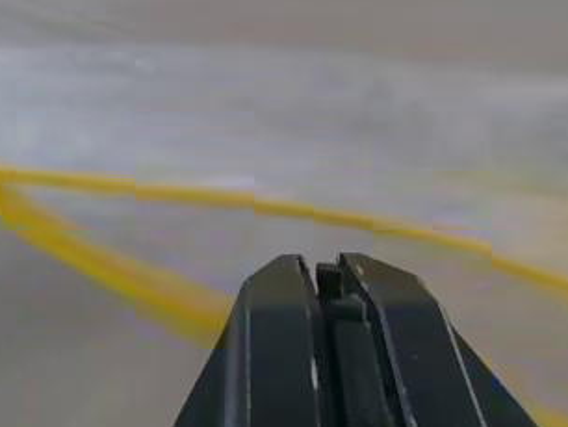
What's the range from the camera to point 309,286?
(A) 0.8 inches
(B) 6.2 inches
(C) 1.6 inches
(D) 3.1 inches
D
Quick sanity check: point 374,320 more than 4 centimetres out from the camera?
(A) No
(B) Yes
B
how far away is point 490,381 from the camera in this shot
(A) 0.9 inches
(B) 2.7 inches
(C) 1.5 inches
B
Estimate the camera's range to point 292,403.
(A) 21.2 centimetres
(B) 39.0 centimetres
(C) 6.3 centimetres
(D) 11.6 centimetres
C
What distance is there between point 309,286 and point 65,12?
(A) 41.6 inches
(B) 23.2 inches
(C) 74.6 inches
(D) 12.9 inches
D
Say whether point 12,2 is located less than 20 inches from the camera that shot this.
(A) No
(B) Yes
B
